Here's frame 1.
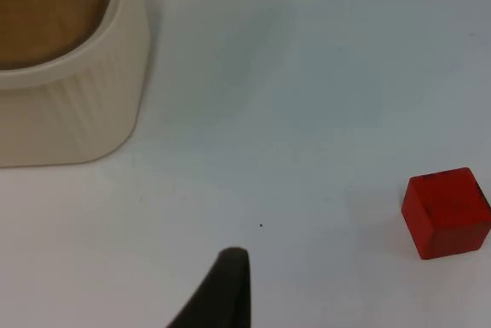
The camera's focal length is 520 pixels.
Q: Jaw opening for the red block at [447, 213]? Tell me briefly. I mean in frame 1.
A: 6.7 cm wide.
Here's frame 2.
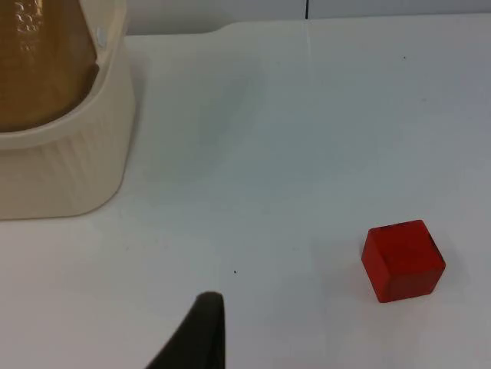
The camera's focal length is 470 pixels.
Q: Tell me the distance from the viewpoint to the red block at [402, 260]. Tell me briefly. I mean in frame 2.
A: Estimated at 37.3 cm.
